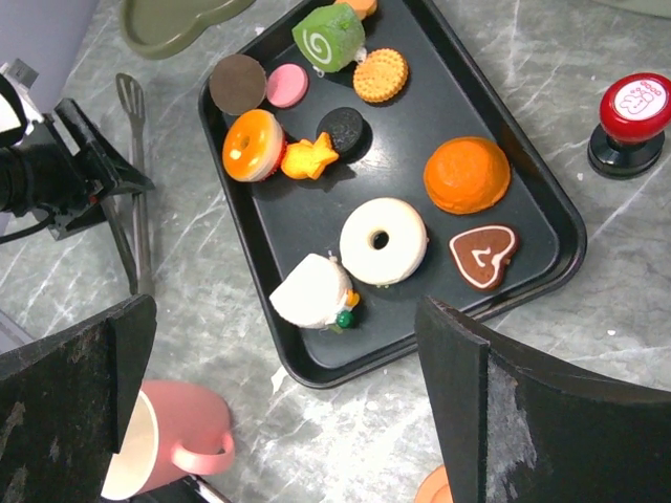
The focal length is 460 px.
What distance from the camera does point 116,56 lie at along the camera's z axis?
1.931ft

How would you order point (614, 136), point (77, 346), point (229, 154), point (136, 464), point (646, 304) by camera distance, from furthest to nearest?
point (229, 154)
point (136, 464)
point (646, 304)
point (614, 136)
point (77, 346)

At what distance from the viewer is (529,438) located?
7.7 centimetres

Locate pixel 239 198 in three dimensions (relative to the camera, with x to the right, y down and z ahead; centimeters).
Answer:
(-9.3, -5.1, 43.1)

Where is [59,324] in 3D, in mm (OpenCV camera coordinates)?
(-338, 89, 530)

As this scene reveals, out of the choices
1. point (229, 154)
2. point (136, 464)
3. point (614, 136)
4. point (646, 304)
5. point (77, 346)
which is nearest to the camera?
point (77, 346)

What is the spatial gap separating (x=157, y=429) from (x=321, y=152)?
252 mm

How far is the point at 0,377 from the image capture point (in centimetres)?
7.4

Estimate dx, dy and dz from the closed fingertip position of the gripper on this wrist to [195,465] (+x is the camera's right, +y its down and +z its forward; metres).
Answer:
(-0.080, 0.131, 0.160)

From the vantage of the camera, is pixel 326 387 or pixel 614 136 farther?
pixel 326 387

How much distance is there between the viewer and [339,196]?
0.406 m

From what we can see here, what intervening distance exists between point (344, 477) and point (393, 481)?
0.039m

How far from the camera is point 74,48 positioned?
645mm

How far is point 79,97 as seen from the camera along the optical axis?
0.606 metres

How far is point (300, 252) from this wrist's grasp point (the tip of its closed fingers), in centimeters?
26.3

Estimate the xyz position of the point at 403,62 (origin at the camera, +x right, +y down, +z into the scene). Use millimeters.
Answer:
(57, -163, 394)

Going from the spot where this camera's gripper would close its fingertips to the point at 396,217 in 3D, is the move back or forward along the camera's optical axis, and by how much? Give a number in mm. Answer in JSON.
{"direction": "forward", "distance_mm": 203}

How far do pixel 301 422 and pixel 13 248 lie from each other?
502 millimetres

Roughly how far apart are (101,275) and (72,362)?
0.478 metres

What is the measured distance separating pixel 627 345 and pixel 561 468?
278mm

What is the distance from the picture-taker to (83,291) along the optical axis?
20.58 inches

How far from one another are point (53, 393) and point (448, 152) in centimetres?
31.6

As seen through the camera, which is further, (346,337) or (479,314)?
(346,337)

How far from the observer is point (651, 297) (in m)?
0.300

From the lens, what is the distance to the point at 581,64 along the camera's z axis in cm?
34.5

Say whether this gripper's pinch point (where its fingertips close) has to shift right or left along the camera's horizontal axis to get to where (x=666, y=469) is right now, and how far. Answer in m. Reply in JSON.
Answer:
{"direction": "right", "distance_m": 0.054}

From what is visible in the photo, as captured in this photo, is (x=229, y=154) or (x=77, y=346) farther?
(x=229, y=154)
